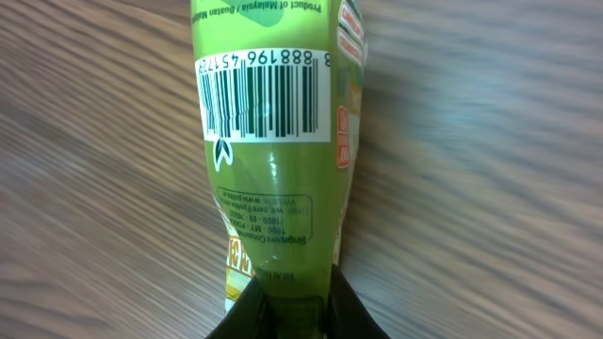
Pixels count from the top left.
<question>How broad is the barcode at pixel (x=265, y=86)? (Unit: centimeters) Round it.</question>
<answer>2 cm</answer>
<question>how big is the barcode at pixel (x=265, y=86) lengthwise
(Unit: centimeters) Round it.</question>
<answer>4 cm</answer>
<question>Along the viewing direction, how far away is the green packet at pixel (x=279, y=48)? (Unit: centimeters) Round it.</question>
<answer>7 cm</answer>
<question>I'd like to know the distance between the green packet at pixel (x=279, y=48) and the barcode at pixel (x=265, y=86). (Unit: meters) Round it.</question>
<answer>0.01 m</answer>
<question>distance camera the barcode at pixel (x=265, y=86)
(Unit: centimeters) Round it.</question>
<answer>7 cm</answer>
